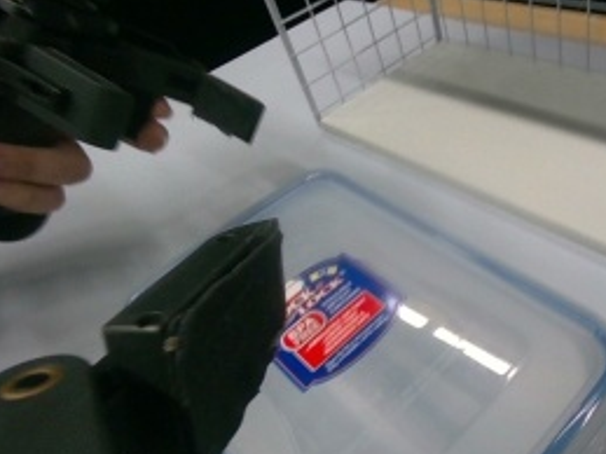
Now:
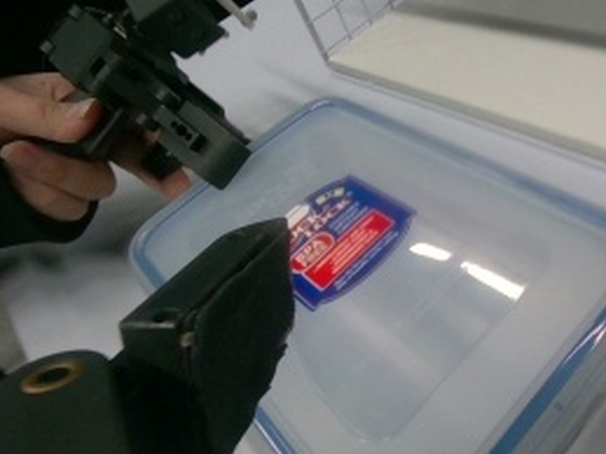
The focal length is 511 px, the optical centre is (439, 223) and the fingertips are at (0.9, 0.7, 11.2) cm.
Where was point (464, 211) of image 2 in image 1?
[454, 297]
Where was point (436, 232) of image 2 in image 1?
[428, 315]
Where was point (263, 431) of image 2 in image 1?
out of view
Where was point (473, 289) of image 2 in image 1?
[465, 372]
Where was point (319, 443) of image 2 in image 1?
out of view
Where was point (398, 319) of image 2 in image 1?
[390, 402]
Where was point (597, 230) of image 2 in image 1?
[577, 328]
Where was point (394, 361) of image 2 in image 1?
[385, 445]
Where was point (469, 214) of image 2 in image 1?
[459, 299]
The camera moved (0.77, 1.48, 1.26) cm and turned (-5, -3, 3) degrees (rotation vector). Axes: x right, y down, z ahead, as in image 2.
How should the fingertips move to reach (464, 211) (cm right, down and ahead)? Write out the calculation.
Match in image 1: (454, 297)
Lens distortion: small
Corrected for the turn = (454, 297) rotated by (5, 3, -3) degrees = (483, 251)
Shift in y = 251 − 211 = 40 px
Pixels from centre = 251 − 223 = 28 px
Depth = (focal length × move down − pixels from centre × move ahead) ÷ shift = (511 × 1.48 − 28 × 1.26) ÷ 40 = (756.28 − 35.28) ÷ 40 = 721 ÷ 40 = 18.0 cm
Right of the camera = (x − centre x) × depth ÷ focal length = (464 − 439) × 18.0 ÷ 511 = 0.9 cm
Down from the camera = (y − centre y) × depth ÷ focal length = (211 − 223) × 18.0 ÷ 511 = -0.4 cm
From the fingertips = (right, down, depth) − fingertips = (0.9, -0.4, 18.0) − (0.9, 0.7, 11.2) = (0.0, -1.1, 6.8) cm
Between the fingers? no
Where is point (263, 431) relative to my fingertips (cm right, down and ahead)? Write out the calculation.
Match in image 1: out of view, so can't triangulate
Estimated depth ≈ 14.7 cm
Right of the camera = (x − centre x) × depth ÷ focal length = (263 − 439) × 14.7 ÷ 511 = -5.1 cm
Down from the camera = (y − centre y) × depth ÷ focal length = (431 − 223) × 14.7 ÷ 511 = 6.0 cm
From the fingertips = (right, down, depth) − fingertips = (-5.1, 6.0, 14.7) − (0.9, 0.7, 11.2) = (-6.0, 5.3, 3.5) cm
Between the fingers? no
